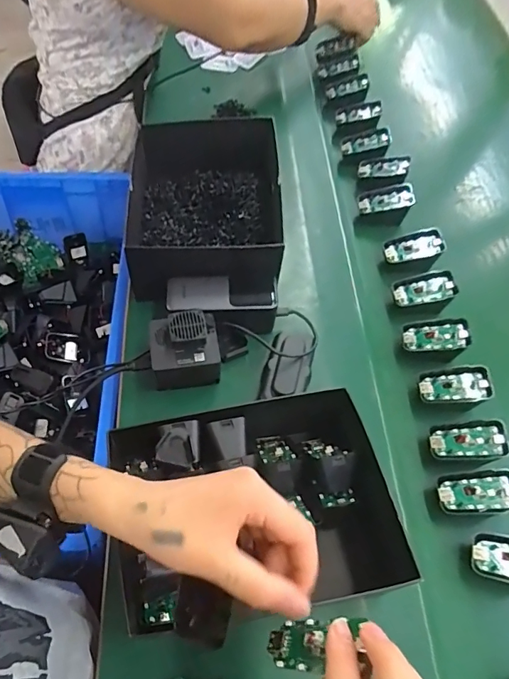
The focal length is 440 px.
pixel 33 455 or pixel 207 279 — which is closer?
pixel 33 455

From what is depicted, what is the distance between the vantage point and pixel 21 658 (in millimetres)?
198

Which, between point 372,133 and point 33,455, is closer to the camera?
point 33,455

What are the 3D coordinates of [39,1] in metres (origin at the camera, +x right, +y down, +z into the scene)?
(-0.356, -0.515, 0.795)

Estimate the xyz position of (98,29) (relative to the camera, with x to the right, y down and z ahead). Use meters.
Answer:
(-0.261, -0.465, 0.794)

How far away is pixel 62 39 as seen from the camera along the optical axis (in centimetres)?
81.5

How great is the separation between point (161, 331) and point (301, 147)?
1.618 ft

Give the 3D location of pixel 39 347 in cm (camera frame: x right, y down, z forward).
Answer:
(-34.0, 1.9, 65.8)

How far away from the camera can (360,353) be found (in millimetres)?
586

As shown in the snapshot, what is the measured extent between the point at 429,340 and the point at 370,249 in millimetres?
188

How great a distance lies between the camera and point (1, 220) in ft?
2.773

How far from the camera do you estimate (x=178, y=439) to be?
0.398m

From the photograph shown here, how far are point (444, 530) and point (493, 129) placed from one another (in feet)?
3.384

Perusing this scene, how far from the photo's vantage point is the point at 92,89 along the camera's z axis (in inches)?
33.98

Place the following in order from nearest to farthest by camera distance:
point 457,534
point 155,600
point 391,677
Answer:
point 391,677 → point 155,600 → point 457,534

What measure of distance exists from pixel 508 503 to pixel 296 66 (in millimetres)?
858

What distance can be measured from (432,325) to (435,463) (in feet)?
0.563

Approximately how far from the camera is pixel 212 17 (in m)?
0.834

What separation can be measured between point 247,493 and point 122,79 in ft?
2.827

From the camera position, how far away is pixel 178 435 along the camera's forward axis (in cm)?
39.8

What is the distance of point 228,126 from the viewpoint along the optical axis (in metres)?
0.712

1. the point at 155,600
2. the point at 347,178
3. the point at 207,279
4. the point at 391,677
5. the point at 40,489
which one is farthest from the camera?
the point at 347,178

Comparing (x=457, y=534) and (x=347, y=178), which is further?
(x=347, y=178)
